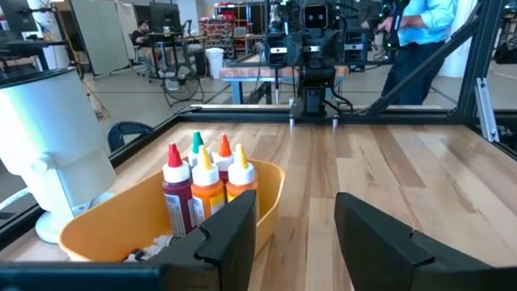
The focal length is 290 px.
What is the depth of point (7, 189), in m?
2.045
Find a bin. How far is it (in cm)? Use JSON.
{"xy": [120, 226], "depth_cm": 30.8}
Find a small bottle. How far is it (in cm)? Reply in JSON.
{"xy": [179, 202], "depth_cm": 32.4}
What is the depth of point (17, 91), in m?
0.284
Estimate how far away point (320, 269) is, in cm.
29.8
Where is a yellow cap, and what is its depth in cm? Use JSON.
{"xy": [240, 151], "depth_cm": 30.4}
